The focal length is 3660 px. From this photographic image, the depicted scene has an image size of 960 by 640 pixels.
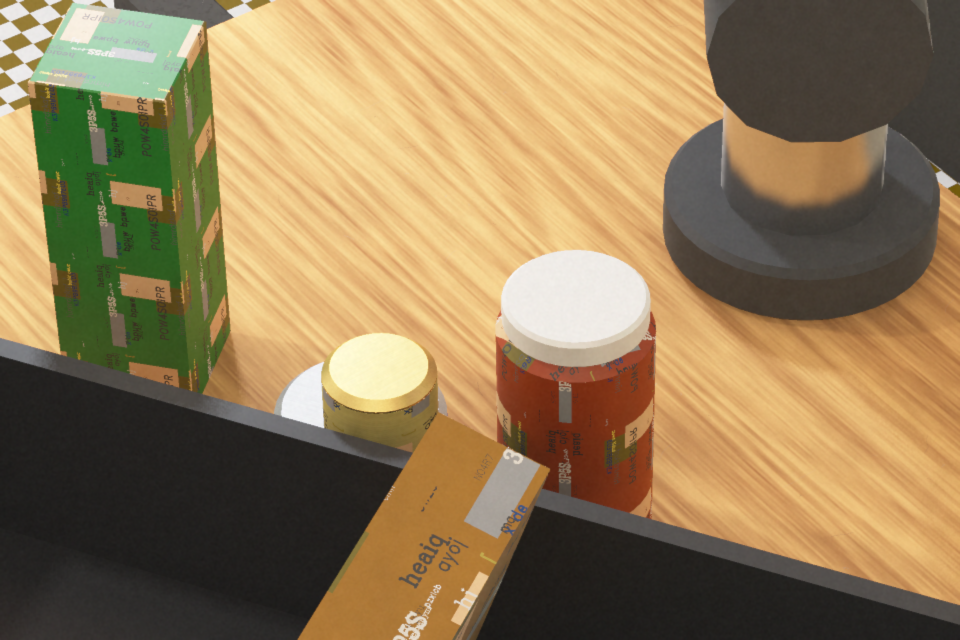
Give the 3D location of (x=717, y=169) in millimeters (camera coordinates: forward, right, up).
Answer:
(1922, 125, 79)

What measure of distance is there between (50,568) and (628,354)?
30.6cm

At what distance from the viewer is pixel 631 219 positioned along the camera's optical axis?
194.7cm

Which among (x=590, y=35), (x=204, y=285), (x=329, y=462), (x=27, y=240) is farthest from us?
(x=590, y=35)

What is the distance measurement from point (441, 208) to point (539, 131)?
0.276 feet

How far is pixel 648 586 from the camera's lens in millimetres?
1618

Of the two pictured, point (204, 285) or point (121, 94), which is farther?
point (204, 285)

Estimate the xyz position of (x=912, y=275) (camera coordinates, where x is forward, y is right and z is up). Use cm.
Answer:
(189.2, 22.4, 2.3)

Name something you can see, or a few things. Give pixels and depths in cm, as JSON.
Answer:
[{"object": "box", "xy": [132, 193], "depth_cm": 174.8}]

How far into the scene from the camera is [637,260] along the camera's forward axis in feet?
6.304

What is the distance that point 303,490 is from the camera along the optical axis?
1.669m

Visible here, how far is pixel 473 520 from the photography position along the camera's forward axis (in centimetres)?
151.7

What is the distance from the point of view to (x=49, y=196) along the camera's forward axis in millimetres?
1762

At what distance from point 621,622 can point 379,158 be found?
0.430 m

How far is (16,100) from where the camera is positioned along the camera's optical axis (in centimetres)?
338.9

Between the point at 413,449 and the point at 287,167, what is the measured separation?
354 millimetres

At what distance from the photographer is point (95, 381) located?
167.9 cm

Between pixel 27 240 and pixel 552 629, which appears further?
pixel 27 240
